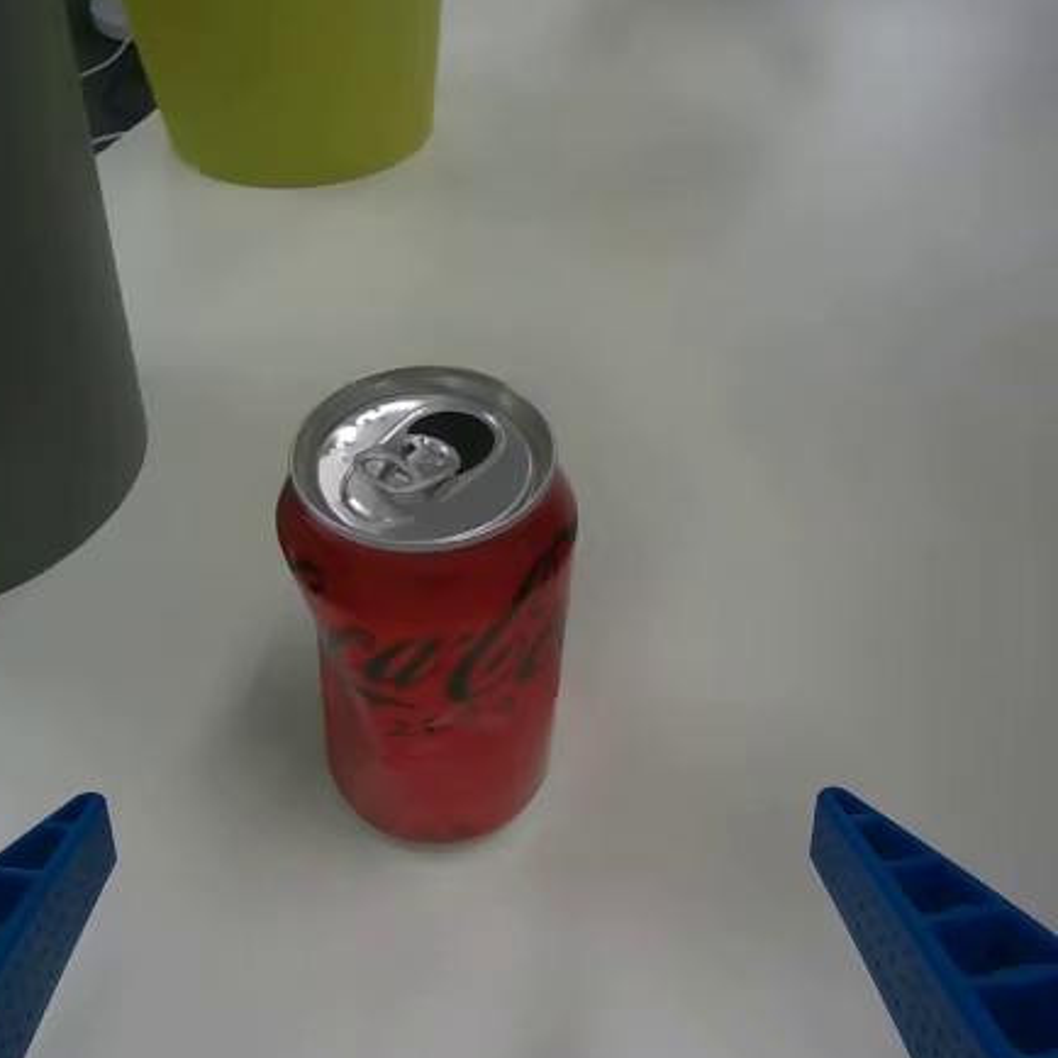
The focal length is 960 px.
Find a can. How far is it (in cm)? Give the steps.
Pixel: (432, 603)
Edges: (316, 631), (568, 575)
Apparent size = sqrt((568 - 316)^2 + (631 - 575)^2) = 258 px
Real size ≈ 5.5 cm
Depth = focal length * real size / apparent size = 960 * 5.5 / 258 = 20.5 cm
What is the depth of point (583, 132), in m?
0.573
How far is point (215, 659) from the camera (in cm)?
31.6
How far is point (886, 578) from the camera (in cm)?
34.0
